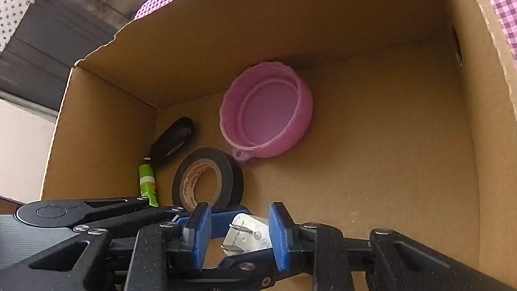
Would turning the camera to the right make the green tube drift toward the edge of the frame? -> Yes.
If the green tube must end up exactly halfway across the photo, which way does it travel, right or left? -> Right.
